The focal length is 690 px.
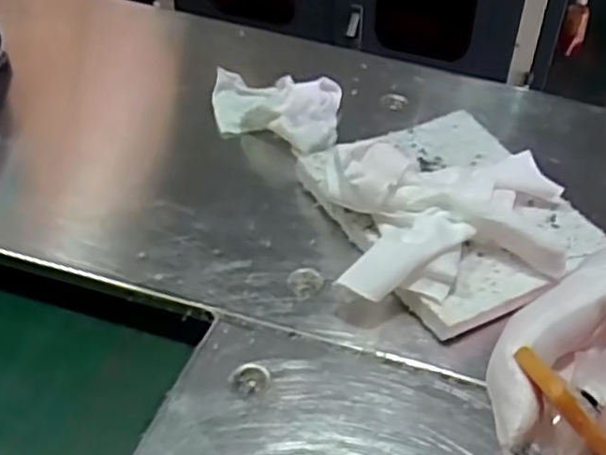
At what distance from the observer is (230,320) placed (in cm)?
37.7

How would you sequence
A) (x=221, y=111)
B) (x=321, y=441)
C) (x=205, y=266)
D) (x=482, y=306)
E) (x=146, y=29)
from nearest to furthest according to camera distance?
1. (x=321, y=441)
2. (x=482, y=306)
3. (x=205, y=266)
4. (x=221, y=111)
5. (x=146, y=29)

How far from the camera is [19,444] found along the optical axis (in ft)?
1.206

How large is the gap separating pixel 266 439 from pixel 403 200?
0.154m

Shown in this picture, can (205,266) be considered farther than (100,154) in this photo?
No

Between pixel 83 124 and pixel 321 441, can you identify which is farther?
pixel 83 124

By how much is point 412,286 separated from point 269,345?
82 millimetres

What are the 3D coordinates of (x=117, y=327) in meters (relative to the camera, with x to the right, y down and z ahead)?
(-0.107, 0.059, 0.420)

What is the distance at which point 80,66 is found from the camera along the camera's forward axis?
26.65 inches

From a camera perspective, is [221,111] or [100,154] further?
[100,154]

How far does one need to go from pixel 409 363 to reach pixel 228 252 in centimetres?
12.8

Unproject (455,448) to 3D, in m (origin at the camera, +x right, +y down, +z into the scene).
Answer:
(0.073, 0.105, 0.316)

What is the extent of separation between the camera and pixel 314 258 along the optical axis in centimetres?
41.2

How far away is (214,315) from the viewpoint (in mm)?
382

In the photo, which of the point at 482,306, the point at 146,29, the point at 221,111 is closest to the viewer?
the point at 482,306

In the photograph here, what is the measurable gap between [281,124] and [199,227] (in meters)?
0.093

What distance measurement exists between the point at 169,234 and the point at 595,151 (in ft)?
1.005

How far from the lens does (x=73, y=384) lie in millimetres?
394

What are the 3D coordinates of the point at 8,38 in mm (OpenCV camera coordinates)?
(-259, -167, 674)

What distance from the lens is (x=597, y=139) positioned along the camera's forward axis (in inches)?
19.67

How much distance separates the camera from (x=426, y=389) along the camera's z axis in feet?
1.123

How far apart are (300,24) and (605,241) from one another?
4.551 feet

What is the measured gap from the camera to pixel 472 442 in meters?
0.319
